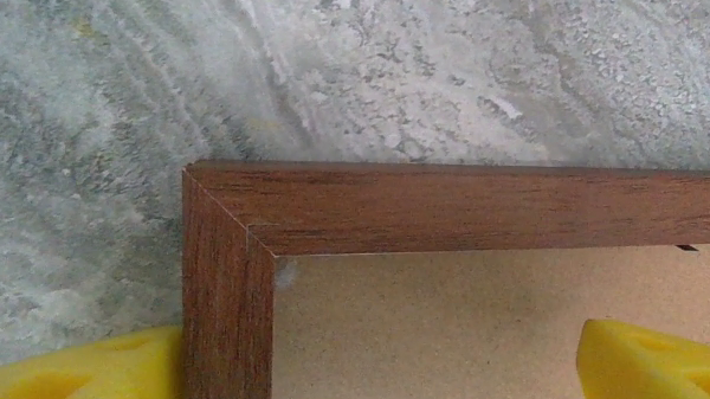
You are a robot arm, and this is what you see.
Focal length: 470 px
Relative to the gripper's current aim, how far over and up or down is the rail at (473,210)? Measure in millimetres. Answer: 15 mm right and 29 mm up
Looking at the image, does the board at (450,349) sit to the right of the end effector? Write 1 for yes and 0 for no. Answer: 1
How far should the end effector advance along its axis to be level with the board at (450,349)? Measure in millimetres. Answer: about 6 mm
Estimate how far from the lens the rail at (473,210) is. Measure in millimetres. Answer: about 85 mm
